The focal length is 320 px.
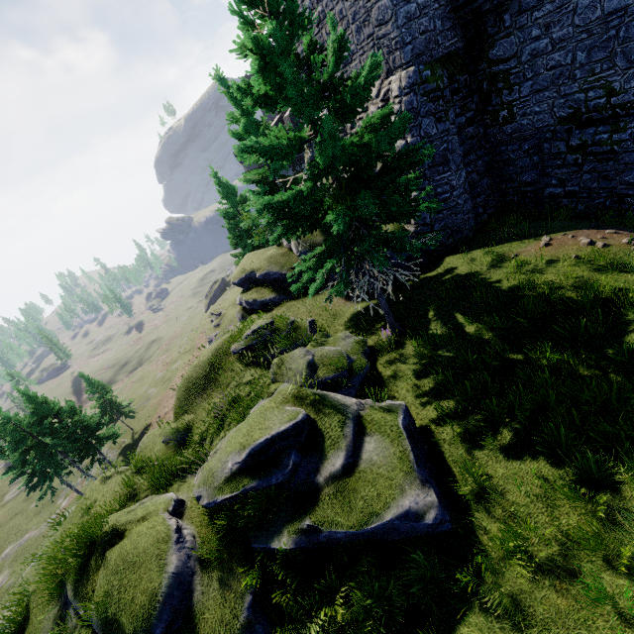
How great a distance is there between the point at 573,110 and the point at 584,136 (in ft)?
3.98

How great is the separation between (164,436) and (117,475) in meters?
3.33

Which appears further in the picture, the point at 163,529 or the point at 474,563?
the point at 163,529

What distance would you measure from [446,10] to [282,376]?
17.2m

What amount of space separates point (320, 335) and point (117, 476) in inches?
388

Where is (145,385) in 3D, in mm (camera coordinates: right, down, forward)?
(-32870, 13167, 60625)

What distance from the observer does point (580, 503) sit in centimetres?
594

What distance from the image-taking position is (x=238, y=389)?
45.5 feet

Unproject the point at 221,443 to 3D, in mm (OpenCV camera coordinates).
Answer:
(-3046, 4025, 10102)

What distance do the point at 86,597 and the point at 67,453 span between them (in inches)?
1086

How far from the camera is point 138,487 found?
438 inches

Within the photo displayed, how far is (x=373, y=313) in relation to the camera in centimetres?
1520

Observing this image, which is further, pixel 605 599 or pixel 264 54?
pixel 264 54

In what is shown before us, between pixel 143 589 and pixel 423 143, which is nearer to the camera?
pixel 143 589

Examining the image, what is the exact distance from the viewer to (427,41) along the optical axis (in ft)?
45.3

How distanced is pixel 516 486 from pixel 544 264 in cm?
798

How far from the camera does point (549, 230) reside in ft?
41.1

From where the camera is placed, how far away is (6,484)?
5806 centimetres

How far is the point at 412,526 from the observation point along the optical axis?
6625mm

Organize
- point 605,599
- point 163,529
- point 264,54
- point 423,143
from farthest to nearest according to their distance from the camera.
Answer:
point 423,143
point 163,529
point 264,54
point 605,599

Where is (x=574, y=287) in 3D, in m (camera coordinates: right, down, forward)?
(7.88, -0.90, 9.72)

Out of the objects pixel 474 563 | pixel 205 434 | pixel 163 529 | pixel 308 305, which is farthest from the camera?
pixel 308 305

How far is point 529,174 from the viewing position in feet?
50.8
